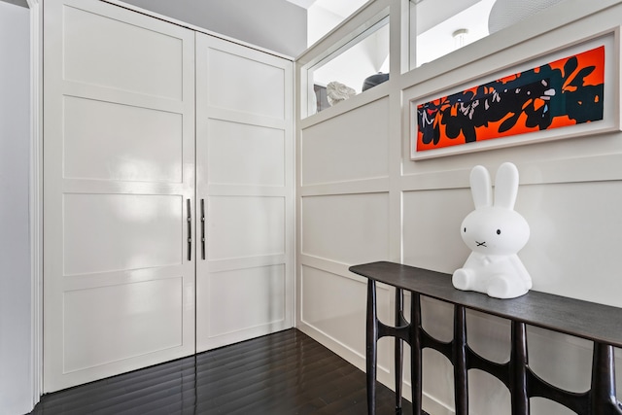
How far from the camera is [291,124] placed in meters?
2.74

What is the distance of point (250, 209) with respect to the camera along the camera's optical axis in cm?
254

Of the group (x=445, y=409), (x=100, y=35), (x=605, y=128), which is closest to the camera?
(x=605, y=128)

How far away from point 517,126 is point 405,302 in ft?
3.43

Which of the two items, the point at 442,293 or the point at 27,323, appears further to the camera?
the point at 27,323

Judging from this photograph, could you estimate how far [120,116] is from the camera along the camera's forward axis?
80.2 inches

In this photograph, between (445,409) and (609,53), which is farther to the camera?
(445,409)

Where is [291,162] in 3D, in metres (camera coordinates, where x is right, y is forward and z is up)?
(-0.18, 2.75, 0.40)

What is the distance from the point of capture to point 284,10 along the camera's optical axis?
296cm

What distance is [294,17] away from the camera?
3014mm

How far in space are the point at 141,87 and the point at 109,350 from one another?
1751mm

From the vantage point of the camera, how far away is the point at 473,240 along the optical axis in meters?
1.21

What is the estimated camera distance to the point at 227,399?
1.77m

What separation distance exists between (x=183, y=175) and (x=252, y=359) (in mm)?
1422

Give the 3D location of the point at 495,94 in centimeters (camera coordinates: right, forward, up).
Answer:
(79, 132, 48)

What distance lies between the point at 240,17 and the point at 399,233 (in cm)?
235

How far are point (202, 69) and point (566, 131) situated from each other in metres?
2.24

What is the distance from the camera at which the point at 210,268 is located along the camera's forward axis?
236 centimetres

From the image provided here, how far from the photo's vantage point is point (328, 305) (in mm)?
2391

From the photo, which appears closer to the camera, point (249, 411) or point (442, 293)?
point (442, 293)

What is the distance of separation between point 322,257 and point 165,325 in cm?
123

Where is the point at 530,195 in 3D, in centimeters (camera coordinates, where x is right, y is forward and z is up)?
(88, 123, 5)

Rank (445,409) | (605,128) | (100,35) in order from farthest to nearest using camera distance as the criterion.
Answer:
(100,35)
(445,409)
(605,128)
